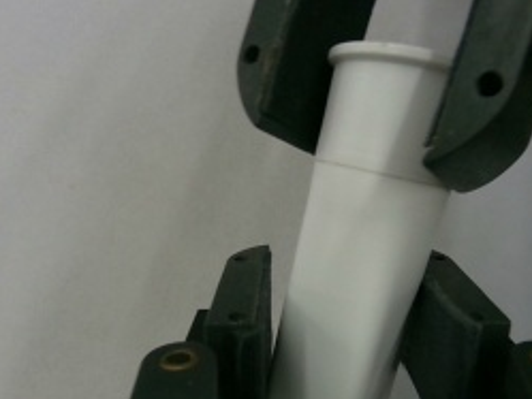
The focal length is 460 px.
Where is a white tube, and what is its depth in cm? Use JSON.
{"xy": [377, 195], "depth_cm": 7.0}
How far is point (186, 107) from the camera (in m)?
0.187
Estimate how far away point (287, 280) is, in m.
0.134
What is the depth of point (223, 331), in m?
0.073
